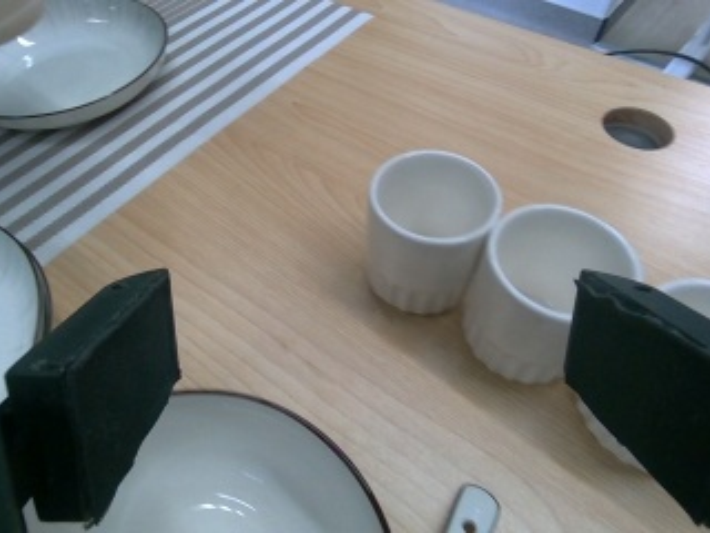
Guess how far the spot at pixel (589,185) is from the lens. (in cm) Maybe 33.3 centimeters.
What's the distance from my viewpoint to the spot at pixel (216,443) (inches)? Roughly 6.1 inches from the viewpoint.
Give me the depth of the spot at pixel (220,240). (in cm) Its depth is about 29.8 centimeters.
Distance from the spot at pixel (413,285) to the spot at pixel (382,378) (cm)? Somewhere around 5.0 centimeters.
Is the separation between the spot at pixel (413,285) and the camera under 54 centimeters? Yes.
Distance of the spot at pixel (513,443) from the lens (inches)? 9.1 inches, roughly.
